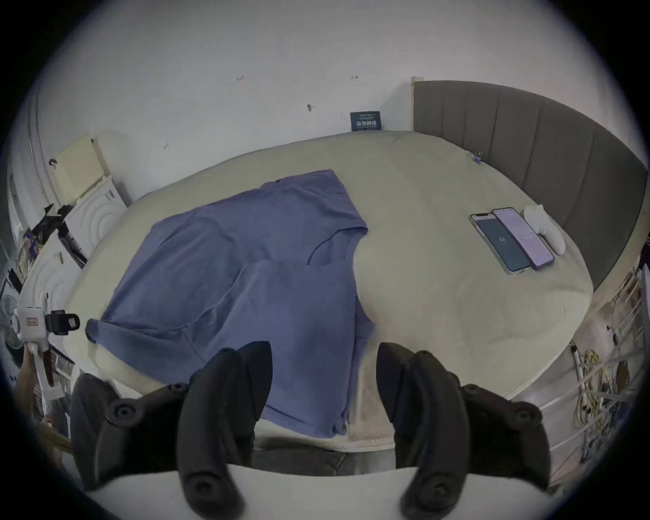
Operator: Quick one: depth of the spot at pixel (297,138)? Roughly is fine. Say it as you would aloud.
Robot: Ninety-six centimetres.
Operator: How far would I have to move to get from the spot at pixel (475,331) to the spot at pixel (429,206) in a straight line? Roughly is fine. Say it as you would aloud.
Robot: Twenty-five centimetres.
Operator: Is the spot at pixel (242,298) nearer than 35 centimetres to the camera or not? Reply YES or NO.
Robot: YES.
